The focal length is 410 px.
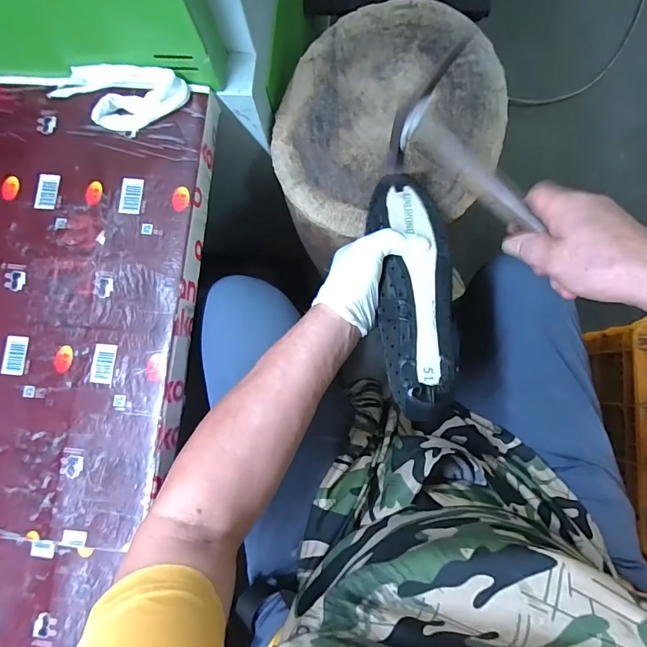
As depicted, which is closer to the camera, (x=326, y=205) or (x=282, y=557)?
(x=282, y=557)

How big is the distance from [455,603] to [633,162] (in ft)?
4.370

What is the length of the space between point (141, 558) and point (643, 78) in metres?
1.517

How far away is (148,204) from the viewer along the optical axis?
0.432 metres

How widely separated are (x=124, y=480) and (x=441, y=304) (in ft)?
1.138

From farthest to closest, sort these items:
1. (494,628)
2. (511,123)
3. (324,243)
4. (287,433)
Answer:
(511,123) → (324,243) → (287,433) → (494,628)

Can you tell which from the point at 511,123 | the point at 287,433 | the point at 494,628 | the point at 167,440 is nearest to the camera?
the point at 494,628

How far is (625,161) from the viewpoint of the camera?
3.807ft

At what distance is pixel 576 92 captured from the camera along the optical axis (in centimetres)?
113.0

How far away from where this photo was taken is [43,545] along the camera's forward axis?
15.17 inches

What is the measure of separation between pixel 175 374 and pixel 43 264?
0.183m

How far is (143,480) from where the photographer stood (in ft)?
1.279

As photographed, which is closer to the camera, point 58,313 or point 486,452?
point 58,313

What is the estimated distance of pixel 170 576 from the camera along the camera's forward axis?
0.275 m

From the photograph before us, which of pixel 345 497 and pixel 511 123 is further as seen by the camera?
pixel 511 123

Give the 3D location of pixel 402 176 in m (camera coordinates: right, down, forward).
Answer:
(0.090, -0.167, 0.467)

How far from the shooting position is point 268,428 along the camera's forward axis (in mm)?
358

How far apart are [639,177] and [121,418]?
1412 mm

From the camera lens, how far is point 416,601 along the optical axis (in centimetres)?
28.6

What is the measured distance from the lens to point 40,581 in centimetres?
38.3

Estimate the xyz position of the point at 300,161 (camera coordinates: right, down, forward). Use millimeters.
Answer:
(-29, -203, 515)

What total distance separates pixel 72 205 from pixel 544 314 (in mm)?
541

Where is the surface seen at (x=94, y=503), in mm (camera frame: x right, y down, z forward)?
(-217, 171, 390)
